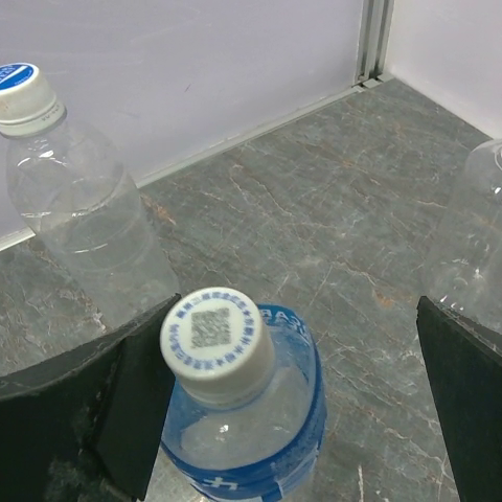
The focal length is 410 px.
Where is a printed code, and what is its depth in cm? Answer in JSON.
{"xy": [209, 324], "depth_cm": 11.4}
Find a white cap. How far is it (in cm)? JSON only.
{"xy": [14, 93], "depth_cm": 18.4}
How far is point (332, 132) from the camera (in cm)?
50.5
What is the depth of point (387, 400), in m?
0.31
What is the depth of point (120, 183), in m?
0.24
